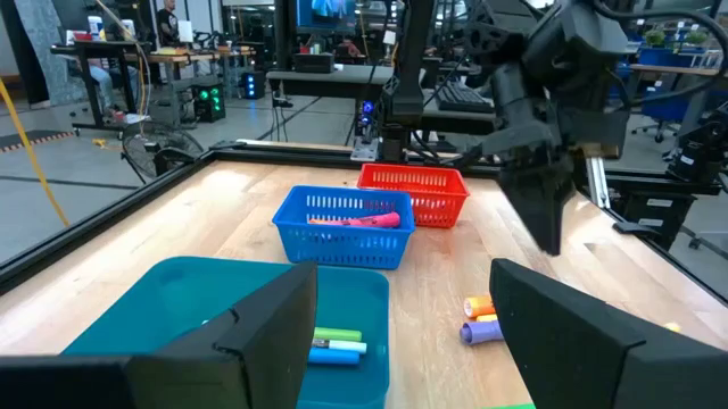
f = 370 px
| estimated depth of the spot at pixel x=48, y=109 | 3566 mm |
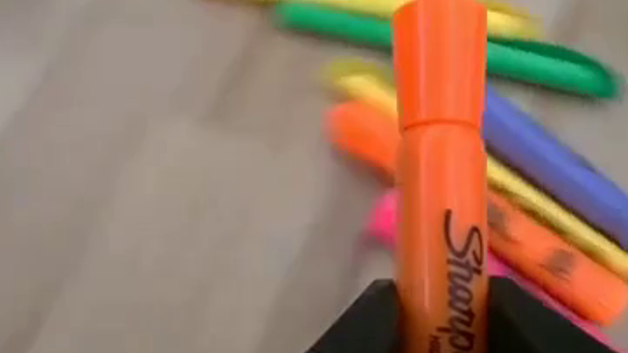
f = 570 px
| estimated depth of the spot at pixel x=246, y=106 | 216 mm |
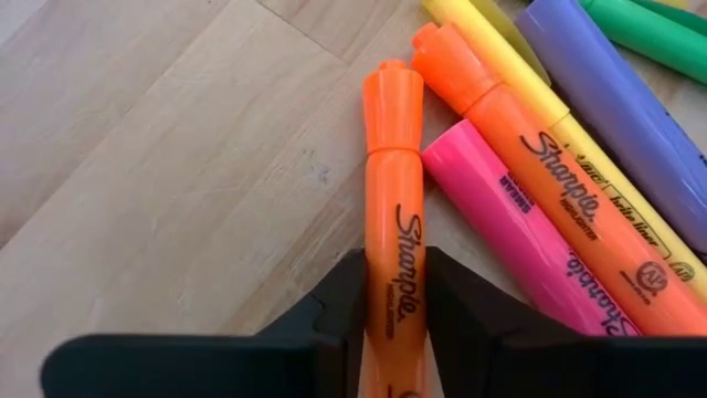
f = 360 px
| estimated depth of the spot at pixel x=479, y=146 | 100 mm |
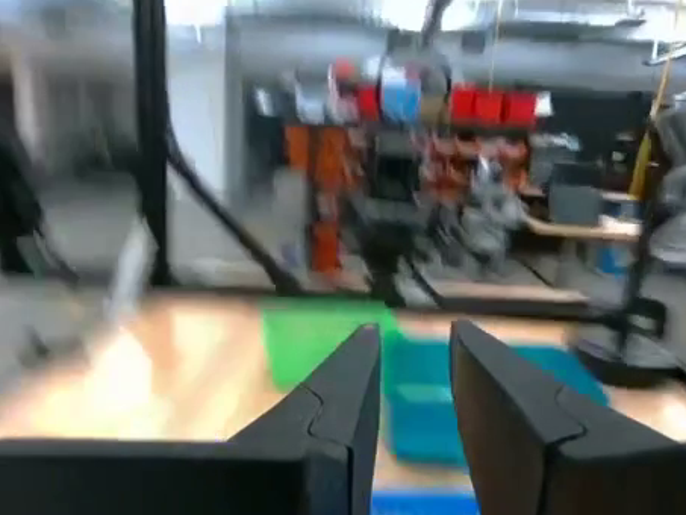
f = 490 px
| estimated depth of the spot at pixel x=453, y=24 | 3905 mm |
